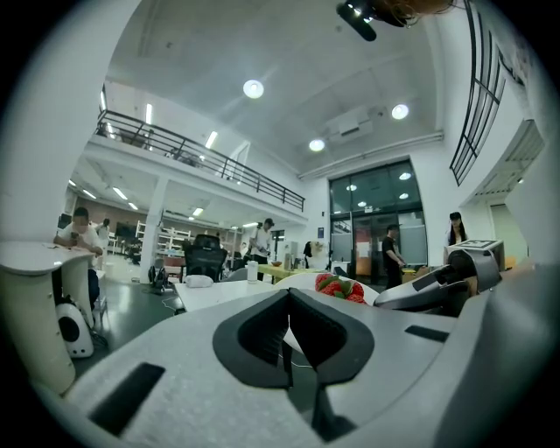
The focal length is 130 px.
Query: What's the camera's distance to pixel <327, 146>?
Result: about 5.00 m
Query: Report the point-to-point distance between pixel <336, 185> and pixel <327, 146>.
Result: about 1.80 m
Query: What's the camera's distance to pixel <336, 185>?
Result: about 5.86 m
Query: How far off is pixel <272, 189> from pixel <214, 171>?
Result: about 2.38 m
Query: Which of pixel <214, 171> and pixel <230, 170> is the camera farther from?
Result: pixel <230, 170>
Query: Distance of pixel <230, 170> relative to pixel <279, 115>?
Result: about 2.68 m
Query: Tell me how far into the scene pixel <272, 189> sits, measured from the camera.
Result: about 5.22 m
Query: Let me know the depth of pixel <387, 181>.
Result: about 4.35 m
